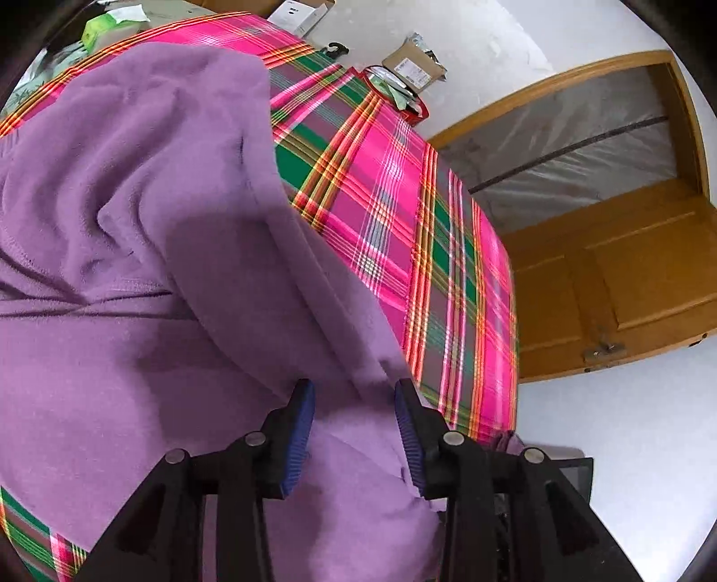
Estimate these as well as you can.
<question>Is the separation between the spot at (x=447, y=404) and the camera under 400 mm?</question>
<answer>Yep.</answer>
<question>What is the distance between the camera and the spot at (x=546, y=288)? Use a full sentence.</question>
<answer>From the lens, the spot at (x=546, y=288) is about 1078 mm away.</answer>
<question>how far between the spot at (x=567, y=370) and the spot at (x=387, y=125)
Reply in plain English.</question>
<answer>Straight-line distance, the spot at (x=567, y=370) to the spot at (x=387, y=125): 981 mm.</answer>
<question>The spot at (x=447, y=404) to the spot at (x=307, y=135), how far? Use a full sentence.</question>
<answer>The estimated distance from the spot at (x=307, y=135) to the spot at (x=447, y=404) is 292 mm.</answer>
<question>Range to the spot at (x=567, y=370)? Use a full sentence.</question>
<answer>In camera coordinates, the spot at (x=567, y=370) has a depth of 776 mm.</answer>
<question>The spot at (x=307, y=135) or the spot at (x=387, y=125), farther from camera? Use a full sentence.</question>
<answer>Out of the spot at (x=307, y=135) and the spot at (x=387, y=125), the one further from the camera is the spot at (x=387, y=125).</answer>
